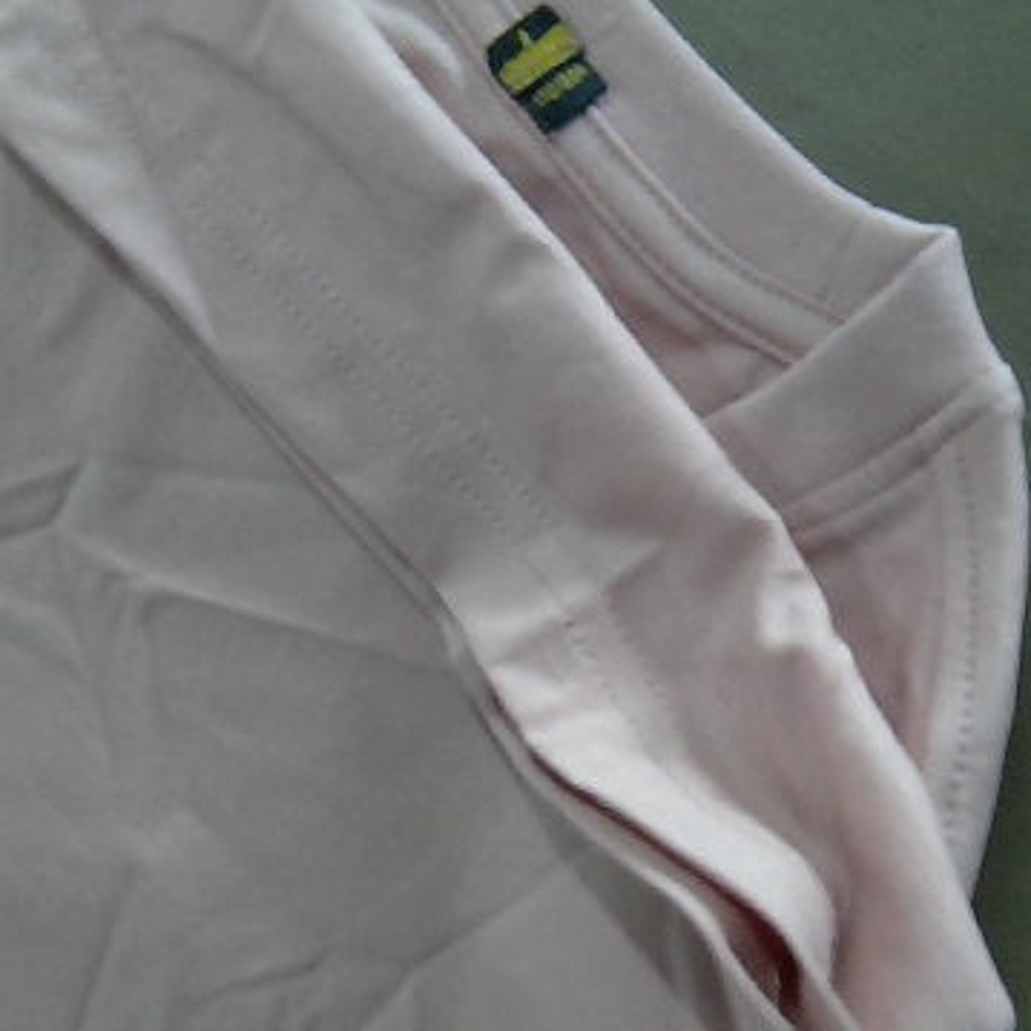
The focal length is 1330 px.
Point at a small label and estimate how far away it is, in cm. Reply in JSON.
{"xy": [549, 67], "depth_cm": 19.3}
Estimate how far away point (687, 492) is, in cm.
18.8
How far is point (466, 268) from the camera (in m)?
0.19
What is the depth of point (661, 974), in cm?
19.1
